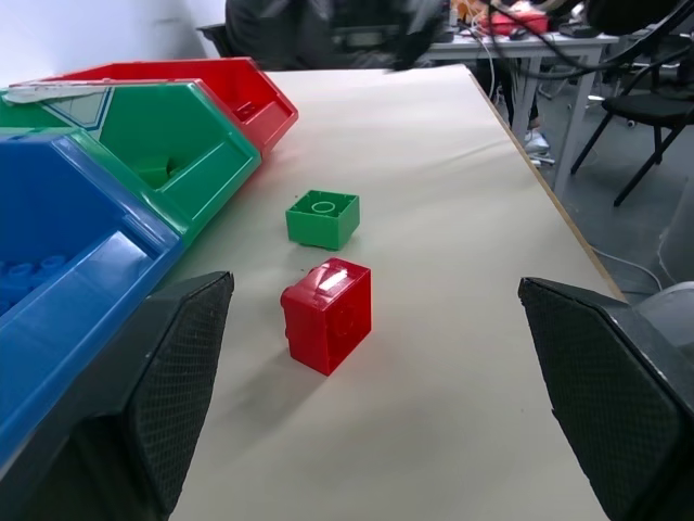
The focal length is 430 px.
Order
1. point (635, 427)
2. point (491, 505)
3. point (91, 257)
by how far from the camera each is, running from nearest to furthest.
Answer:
point (635, 427)
point (491, 505)
point (91, 257)

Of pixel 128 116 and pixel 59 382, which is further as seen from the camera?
pixel 128 116

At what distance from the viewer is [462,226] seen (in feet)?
0.86

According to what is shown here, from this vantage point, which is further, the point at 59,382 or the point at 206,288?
the point at 59,382

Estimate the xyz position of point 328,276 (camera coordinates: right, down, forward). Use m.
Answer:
(-0.007, 0.006, 0.169)

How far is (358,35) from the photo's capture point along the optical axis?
0.25 metres

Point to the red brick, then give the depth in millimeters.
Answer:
[325, 316], 153 millimeters

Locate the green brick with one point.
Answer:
(321, 218)

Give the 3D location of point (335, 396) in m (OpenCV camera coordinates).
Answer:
(-0.003, 0.050, 0.158)

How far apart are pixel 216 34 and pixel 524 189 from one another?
40.01 inches

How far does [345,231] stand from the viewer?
24.9cm

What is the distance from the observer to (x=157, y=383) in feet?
0.20

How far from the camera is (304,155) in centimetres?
38.7

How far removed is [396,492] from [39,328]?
119mm

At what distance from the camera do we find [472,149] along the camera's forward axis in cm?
37.9

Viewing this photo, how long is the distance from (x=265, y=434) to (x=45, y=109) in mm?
274

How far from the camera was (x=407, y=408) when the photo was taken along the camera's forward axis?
0.494 ft

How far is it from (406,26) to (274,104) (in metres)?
0.17

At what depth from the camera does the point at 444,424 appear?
0.468 ft
